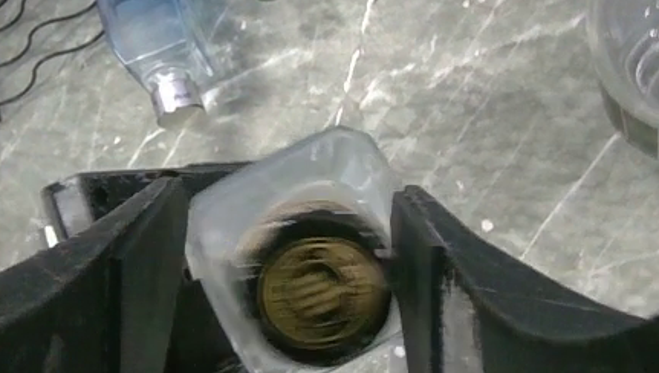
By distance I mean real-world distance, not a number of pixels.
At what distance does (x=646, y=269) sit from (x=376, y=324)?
0.274 metres

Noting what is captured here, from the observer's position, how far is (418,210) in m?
0.127

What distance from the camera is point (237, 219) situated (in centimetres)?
20.8

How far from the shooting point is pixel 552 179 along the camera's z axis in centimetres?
39.7

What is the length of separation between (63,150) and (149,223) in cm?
48.4

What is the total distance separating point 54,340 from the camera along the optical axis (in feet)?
0.299

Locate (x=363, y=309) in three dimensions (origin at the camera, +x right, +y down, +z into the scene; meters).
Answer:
(0.007, 0.027, 0.152)

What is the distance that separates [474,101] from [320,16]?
0.439 feet

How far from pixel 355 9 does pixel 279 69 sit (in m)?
0.072

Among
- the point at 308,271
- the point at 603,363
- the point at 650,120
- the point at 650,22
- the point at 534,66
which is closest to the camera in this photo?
the point at 603,363

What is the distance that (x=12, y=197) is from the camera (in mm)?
587

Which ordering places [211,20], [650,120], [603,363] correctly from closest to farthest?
[603,363]
[650,120]
[211,20]

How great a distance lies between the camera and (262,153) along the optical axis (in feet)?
1.588

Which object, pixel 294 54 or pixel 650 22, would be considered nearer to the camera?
pixel 650 22

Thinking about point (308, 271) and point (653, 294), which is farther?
point (653, 294)

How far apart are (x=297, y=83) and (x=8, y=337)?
1.355 ft

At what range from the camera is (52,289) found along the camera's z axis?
89mm

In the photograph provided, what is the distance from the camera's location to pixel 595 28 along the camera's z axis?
276 millimetres

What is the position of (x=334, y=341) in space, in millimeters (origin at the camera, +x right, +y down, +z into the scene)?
(1, 34, 153)

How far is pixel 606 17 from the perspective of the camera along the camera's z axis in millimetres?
268

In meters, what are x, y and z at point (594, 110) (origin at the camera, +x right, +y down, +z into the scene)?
(0.156, -0.045, 0.392)

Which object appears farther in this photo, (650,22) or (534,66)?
(534,66)

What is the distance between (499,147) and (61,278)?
35.2 centimetres
